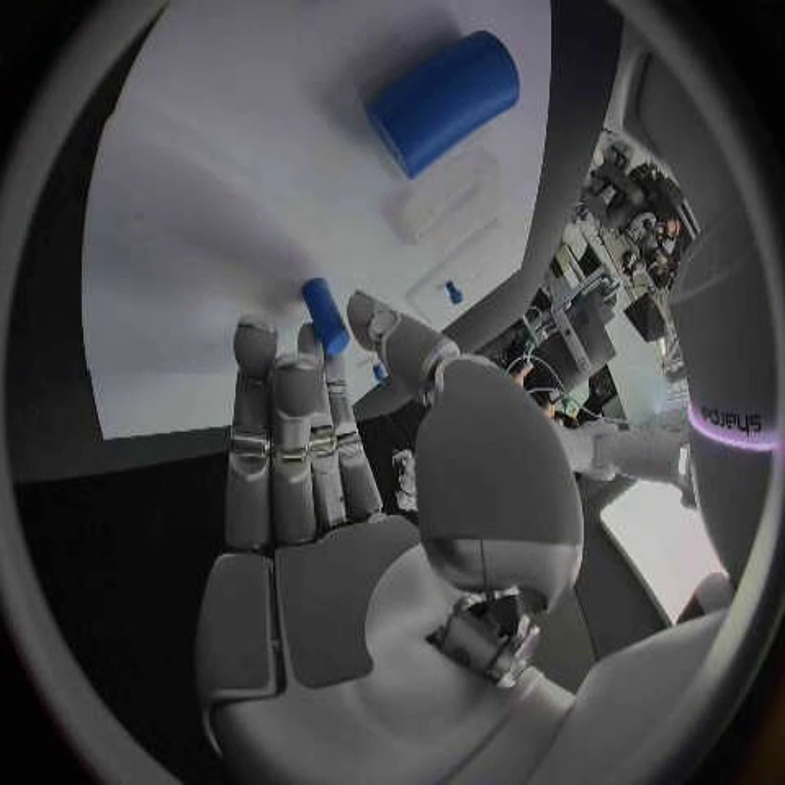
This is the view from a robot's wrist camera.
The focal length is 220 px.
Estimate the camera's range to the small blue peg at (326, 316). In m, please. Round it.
0.12
